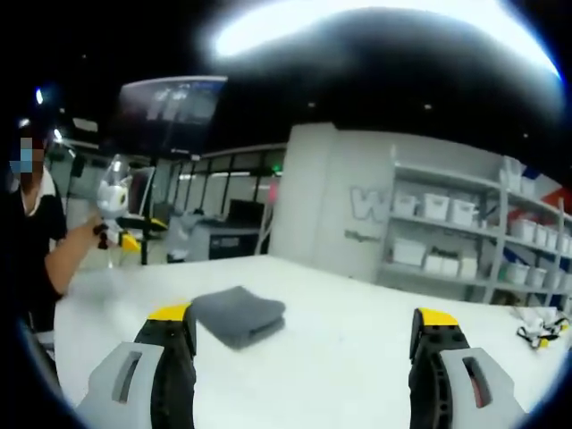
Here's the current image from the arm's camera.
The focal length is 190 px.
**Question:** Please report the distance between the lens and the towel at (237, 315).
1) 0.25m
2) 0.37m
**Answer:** 2

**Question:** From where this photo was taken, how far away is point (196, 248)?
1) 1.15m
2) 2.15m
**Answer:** 2

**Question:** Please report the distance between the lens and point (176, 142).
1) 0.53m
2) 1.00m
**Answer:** 1

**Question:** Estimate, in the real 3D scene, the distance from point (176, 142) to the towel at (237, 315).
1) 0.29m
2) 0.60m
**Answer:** 2

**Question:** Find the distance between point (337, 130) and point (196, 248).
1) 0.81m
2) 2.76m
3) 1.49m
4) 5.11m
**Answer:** 2

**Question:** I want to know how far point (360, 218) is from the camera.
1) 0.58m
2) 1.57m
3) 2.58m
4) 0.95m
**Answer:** 3

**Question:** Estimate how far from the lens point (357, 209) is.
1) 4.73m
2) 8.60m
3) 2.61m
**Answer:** 3

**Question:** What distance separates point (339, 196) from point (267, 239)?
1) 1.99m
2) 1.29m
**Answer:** 2

